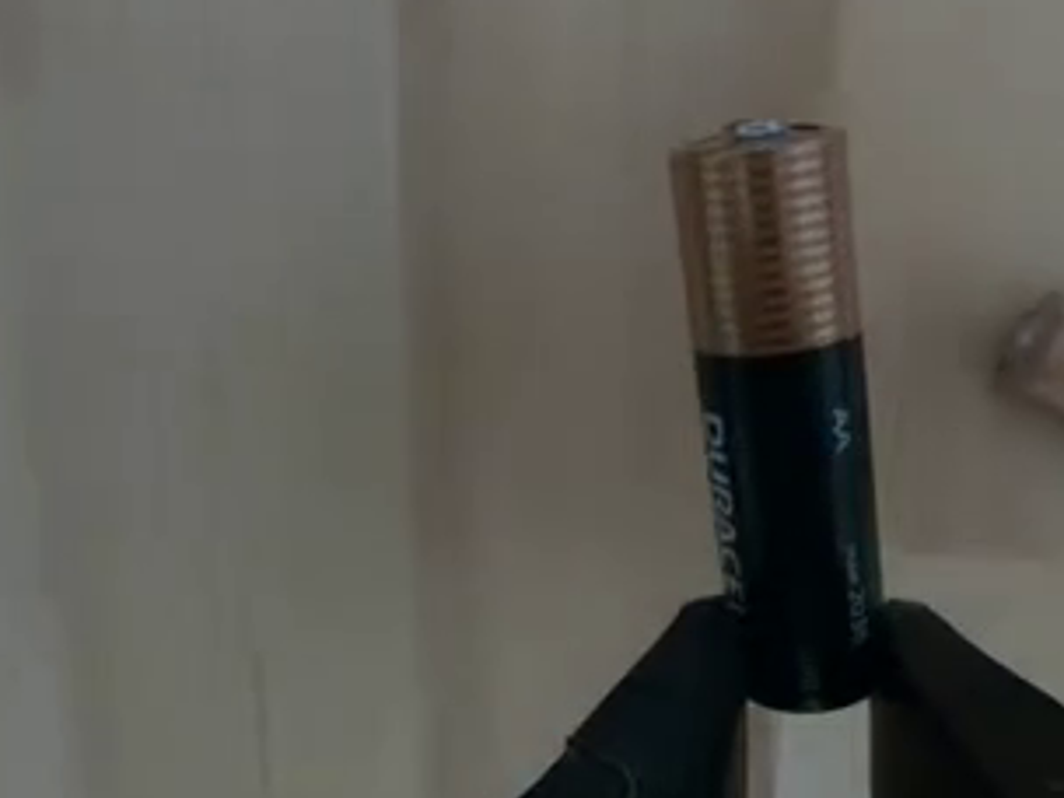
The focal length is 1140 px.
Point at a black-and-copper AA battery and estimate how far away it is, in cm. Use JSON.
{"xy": [761, 176], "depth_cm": 8.7}
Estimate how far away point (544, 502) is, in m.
0.138
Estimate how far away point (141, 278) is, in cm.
13.1
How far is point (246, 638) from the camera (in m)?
0.143
